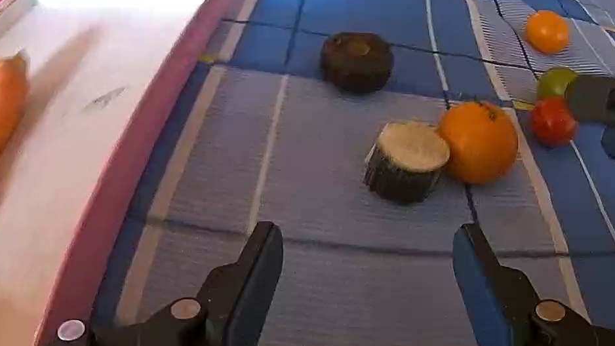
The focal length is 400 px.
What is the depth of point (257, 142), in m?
0.178
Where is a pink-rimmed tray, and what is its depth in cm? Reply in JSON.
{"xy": [113, 39], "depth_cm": 21.0}
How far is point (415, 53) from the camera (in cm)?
25.9
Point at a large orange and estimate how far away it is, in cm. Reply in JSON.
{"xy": [480, 137], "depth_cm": 17.1}
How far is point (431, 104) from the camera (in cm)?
22.4
